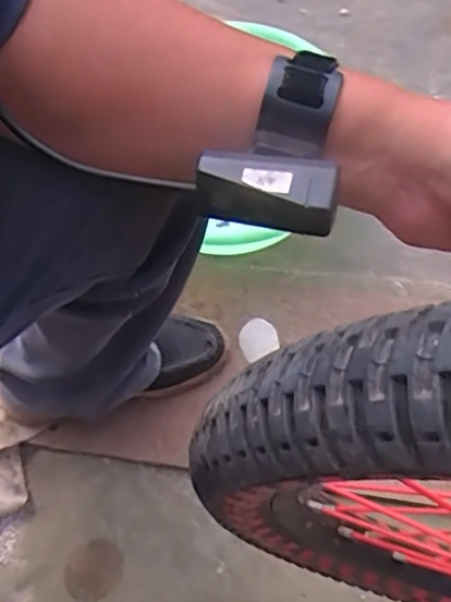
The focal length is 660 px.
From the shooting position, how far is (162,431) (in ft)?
2.575

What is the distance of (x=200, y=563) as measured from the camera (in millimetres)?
729

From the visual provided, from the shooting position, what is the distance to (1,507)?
2.489ft

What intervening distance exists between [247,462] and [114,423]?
564 mm

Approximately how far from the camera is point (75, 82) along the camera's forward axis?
0.338 metres

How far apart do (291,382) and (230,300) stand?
2.104 ft

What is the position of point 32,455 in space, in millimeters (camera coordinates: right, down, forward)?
(-228, 182, 787)

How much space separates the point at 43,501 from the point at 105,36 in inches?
23.00

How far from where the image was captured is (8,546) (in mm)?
751

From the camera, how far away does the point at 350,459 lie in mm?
206

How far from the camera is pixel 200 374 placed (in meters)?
0.794

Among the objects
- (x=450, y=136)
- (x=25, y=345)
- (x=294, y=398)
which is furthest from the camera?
(x=25, y=345)

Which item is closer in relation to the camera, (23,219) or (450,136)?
(450,136)

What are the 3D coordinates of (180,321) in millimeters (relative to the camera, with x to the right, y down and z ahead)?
(-56, 25, 821)

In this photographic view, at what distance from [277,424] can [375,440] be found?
1.68 inches

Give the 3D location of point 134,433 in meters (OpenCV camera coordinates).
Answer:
(-0.107, 0.157, 0.786)

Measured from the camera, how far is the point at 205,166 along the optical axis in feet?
1.072

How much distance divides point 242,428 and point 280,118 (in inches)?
6.39

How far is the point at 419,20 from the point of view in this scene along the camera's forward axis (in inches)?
43.74

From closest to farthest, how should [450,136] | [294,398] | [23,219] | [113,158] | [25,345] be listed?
[294,398], [450,136], [113,158], [23,219], [25,345]

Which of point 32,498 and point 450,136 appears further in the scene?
point 32,498

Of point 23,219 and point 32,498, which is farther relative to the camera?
point 32,498

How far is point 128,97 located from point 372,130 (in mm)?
125
